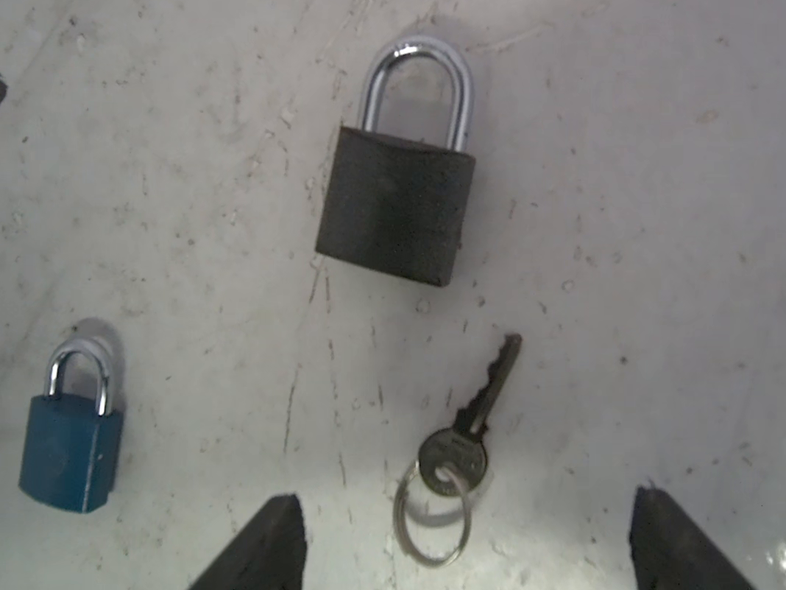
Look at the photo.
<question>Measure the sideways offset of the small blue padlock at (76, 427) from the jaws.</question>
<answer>Left 0.103 meters</answer>
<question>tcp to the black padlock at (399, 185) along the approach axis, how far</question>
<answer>0.040 meters</answer>
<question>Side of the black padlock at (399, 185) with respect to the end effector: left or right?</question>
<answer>Left</answer>
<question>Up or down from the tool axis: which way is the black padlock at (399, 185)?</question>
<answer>Up</answer>
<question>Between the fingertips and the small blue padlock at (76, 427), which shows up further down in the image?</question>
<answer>The fingertips</answer>
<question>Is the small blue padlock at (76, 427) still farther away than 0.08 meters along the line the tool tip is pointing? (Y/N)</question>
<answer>N</answer>
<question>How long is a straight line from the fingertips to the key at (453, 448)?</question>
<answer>0.023 meters</answer>
